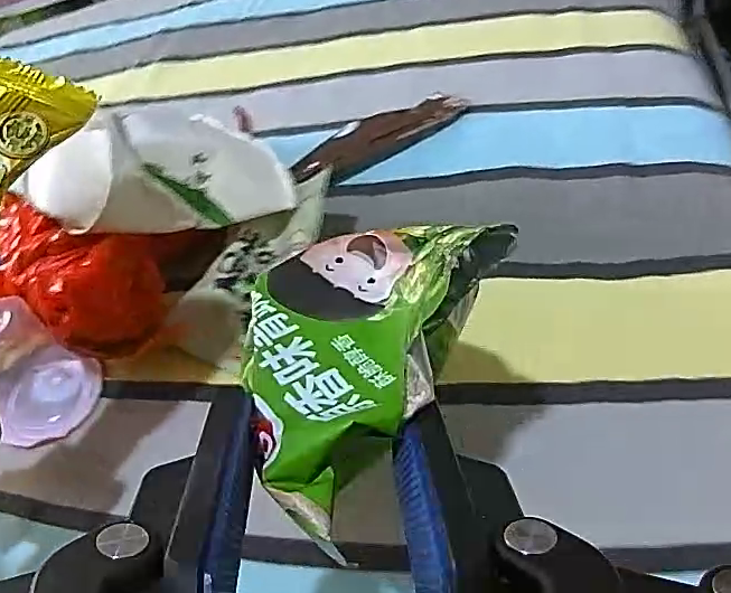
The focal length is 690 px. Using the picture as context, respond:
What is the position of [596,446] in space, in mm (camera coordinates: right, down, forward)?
(62, 41, 177)

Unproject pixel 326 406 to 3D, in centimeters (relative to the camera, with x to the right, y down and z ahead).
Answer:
(-0.6, 1.9, 11.6)

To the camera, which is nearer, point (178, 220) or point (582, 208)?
point (178, 220)

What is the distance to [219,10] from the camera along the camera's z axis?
1.529 ft

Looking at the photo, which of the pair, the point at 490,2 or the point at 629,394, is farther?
the point at 490,2

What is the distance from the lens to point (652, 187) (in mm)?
243

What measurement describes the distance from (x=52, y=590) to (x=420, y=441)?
5.8cm

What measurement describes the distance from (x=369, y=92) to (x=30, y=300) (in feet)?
0.656

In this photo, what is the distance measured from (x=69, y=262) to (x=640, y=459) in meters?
0.180

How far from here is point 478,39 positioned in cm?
35.3

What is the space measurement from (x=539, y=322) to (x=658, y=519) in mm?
75

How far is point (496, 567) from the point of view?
0.079 metres

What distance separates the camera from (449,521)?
8.6 centimetres

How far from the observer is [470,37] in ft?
1.169

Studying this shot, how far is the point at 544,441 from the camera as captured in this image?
0.182 metres

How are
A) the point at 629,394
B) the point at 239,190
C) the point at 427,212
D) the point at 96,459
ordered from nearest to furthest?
1. the point at 629,394
2. the point at 96,459
3. the point at 239,190
4. the point at 427,212

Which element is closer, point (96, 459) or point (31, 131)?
point (31, 131)

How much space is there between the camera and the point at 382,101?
0.328 m

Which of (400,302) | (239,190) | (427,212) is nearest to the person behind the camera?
(400,302)

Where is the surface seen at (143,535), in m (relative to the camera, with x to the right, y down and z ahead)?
(-0.027, 0.030, 0.078)

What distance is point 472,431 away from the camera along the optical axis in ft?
0.619

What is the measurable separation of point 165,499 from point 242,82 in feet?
1.078

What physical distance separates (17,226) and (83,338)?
0.059 metres
